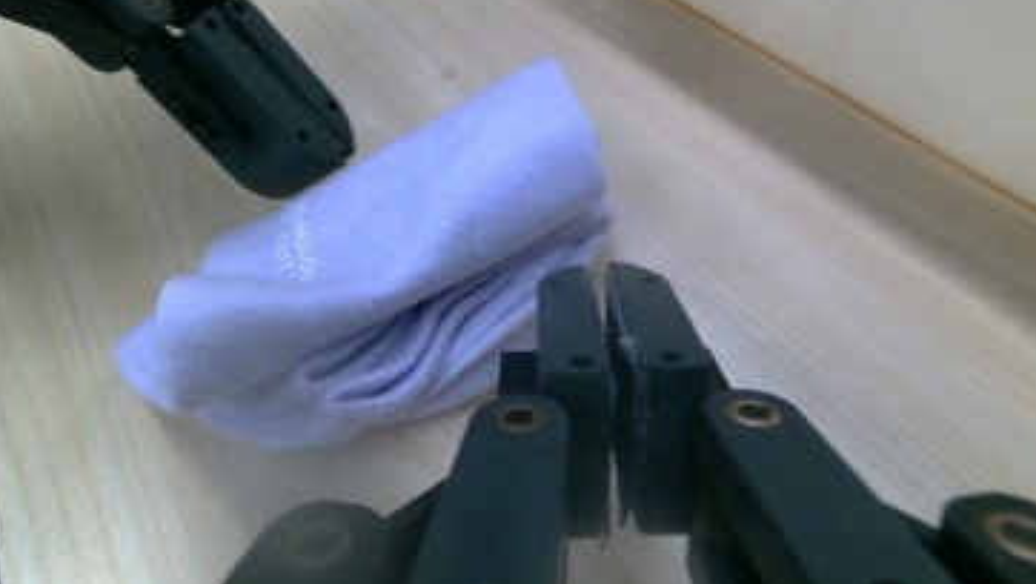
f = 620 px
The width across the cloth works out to 0.05 metres.
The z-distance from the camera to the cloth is 0.11 metres.
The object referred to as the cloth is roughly 0.09 metres long.
